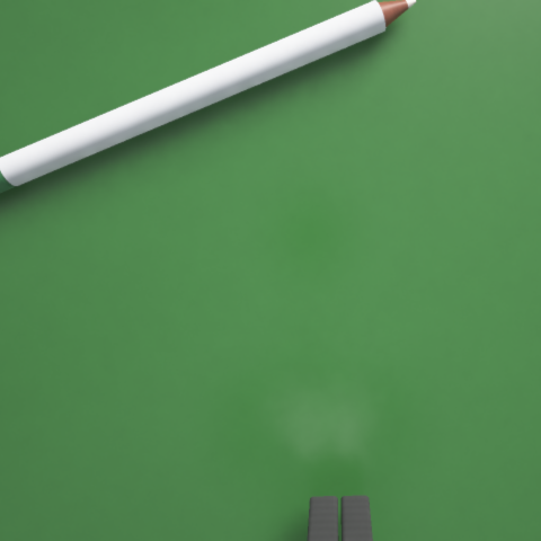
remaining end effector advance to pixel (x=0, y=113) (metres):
0.025
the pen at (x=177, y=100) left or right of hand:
left
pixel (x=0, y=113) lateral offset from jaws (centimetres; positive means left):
8.8
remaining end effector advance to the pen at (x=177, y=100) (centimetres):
2.0
